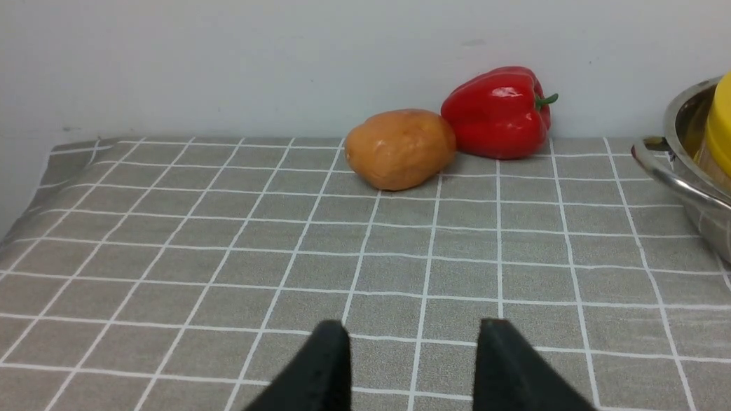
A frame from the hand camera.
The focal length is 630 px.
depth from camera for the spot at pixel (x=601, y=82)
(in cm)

54.0 centimetres

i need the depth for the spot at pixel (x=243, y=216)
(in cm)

48.5 centimetres

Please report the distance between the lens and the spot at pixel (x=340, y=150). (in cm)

56.7 centimetres

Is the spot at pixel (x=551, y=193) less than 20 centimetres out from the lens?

Nope

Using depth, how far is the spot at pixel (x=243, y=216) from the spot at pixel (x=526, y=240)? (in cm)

21.1 centimetres

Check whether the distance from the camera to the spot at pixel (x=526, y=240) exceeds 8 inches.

Yep

